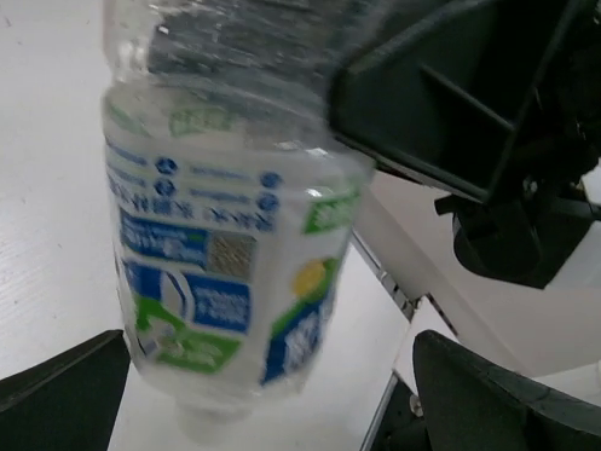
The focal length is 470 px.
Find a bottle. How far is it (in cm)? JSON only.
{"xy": [233, 186], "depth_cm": 10.5}
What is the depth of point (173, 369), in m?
0.136
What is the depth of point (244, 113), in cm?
10.0
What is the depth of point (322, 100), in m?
0.100
